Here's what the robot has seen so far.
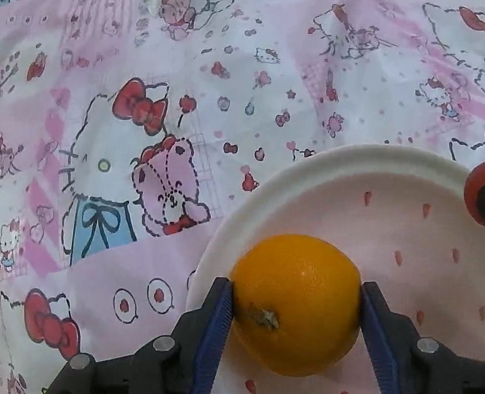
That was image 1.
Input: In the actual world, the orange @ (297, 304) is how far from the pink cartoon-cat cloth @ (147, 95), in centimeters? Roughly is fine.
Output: Somewhere around 18 cm.
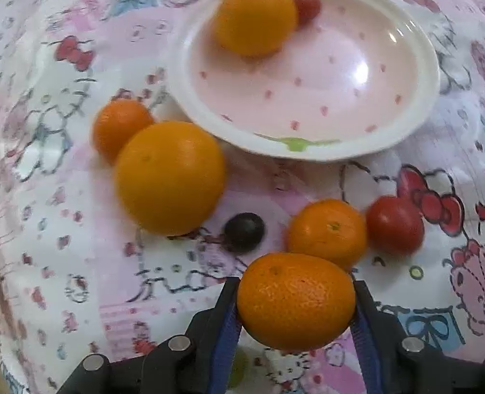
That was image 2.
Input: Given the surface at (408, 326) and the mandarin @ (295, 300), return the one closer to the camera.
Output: It looks like the mandarin @ (295, 300) is nearer.
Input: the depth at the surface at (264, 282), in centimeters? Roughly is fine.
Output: It's about 10 cm away.
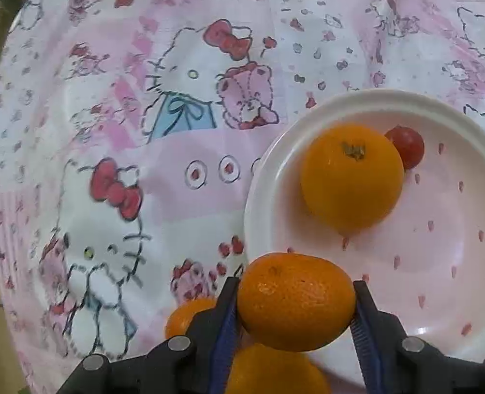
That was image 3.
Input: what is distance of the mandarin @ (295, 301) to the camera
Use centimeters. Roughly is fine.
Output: Depth: 9 cm.
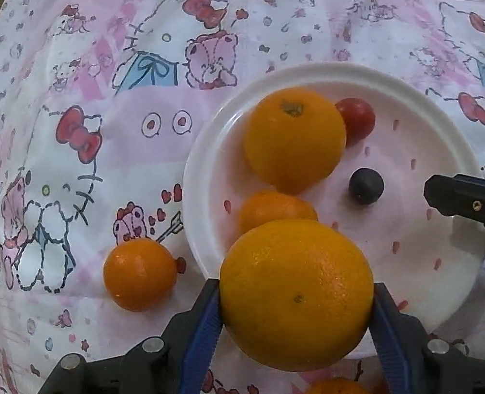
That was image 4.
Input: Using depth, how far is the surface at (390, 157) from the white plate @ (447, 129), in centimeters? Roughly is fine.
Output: Close to 5 cm.
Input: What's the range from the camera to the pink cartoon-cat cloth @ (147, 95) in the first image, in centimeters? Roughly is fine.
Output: Maybe 20 cm.
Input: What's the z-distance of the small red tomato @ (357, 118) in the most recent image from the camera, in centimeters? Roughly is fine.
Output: About 18 cm from the camera.
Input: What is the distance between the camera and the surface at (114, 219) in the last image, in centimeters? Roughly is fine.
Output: About 19 cm from the camera.
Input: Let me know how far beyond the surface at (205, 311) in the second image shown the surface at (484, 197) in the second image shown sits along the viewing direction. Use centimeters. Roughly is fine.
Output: Just about 6 cm.
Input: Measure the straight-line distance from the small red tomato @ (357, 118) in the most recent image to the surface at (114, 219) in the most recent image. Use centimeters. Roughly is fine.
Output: 17 cm or so.
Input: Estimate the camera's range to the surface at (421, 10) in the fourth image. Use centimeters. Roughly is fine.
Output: It's about 24 cm away.
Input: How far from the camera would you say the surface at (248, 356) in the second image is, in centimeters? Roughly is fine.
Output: Depth: 15 cm.
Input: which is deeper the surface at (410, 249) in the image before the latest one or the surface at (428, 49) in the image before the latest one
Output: The farther one is the surface at (428, 49) in the image before the latest one.
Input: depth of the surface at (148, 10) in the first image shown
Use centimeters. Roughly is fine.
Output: Its depth is about 26 cm.
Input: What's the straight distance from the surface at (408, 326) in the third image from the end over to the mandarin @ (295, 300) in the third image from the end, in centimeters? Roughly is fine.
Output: Looks like 10 cm.
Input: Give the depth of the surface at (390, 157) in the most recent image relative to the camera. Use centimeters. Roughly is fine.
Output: Depth: 20 cm.
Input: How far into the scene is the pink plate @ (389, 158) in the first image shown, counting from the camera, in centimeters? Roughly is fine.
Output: Estimated at 15 cm.
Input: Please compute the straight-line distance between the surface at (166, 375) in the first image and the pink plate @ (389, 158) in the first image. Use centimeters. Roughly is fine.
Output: It's about 15 cm.
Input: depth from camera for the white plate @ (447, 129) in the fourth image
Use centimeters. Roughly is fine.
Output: Looks like 18 cm.
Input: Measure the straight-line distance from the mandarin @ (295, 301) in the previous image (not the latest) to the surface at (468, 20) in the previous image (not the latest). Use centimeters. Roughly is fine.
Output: Roughly 37 cm.
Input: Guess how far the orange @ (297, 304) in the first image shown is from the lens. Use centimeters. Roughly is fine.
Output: Looks like 10 cm.
